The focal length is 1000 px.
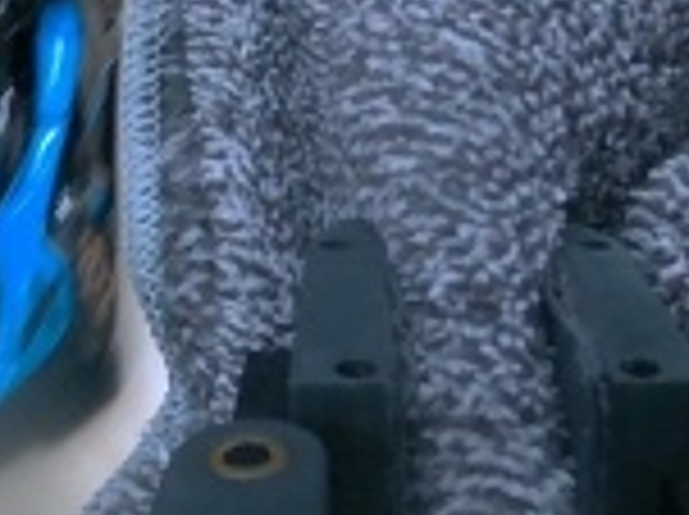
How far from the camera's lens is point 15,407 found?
0.172m

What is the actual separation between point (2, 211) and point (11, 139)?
0.052 ft

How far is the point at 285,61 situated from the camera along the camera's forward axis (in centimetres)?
10.2

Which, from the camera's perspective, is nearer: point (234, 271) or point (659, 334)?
point (659, 334)

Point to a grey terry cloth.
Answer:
(549, 79)

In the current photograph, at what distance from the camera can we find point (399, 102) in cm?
9.1

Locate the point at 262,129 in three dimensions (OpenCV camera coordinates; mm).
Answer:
(-8, -13, 99)

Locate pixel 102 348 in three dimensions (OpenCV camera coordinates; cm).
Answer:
(-4.3, 1.6, 18.0)

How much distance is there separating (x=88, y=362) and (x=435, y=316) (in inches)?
4.33

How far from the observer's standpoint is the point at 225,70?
103 mm

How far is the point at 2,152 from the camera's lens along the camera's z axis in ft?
0.608

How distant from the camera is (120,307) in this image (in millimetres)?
190

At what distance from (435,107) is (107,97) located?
12.7 centimetres

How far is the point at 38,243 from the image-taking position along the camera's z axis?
173mm

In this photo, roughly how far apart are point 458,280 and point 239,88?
0.033 m

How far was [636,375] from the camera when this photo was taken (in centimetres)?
6.9
